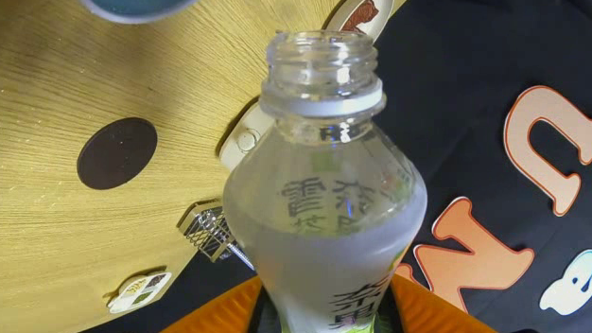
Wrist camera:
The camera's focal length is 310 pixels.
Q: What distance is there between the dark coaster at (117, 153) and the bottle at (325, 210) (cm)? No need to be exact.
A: roughly 34 centimetres
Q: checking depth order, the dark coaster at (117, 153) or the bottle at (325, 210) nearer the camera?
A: the bottle
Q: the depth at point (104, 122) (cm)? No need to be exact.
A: roughly 27 centimetres
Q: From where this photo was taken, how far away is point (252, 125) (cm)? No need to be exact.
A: roughly 42 centimetres
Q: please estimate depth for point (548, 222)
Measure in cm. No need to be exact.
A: roughly 53 centimetres
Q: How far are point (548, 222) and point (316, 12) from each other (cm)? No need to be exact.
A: roughly 71 centimetres
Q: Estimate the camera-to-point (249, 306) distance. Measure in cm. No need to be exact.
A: roughly 12 centimetres
